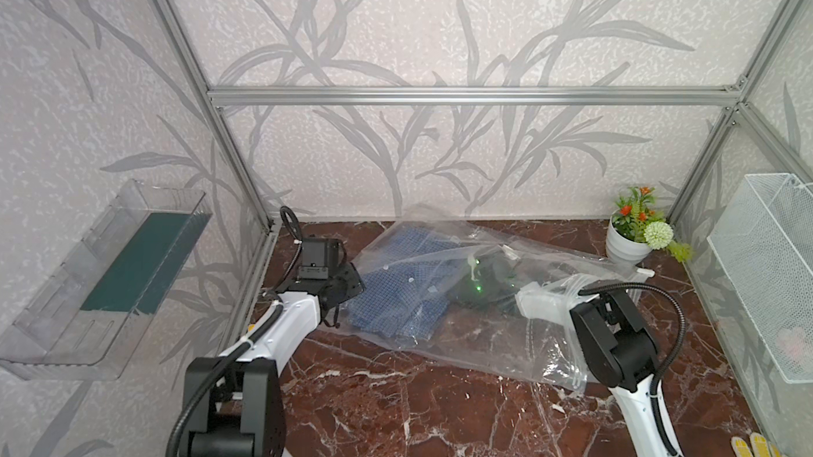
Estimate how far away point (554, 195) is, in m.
1.214
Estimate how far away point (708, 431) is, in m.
0.862
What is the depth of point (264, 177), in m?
1.150
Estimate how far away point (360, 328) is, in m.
0.985
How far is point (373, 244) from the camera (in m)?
1.131
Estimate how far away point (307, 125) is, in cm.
103.4
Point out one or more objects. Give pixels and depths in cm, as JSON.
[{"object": "potted flower plant", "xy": [635, 230], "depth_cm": 103.1}]
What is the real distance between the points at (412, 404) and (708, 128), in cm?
95.5
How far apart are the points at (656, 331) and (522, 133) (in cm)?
57.5
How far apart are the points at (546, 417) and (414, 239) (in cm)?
53.4
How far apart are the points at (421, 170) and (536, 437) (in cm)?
70.6
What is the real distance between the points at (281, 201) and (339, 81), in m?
0.423
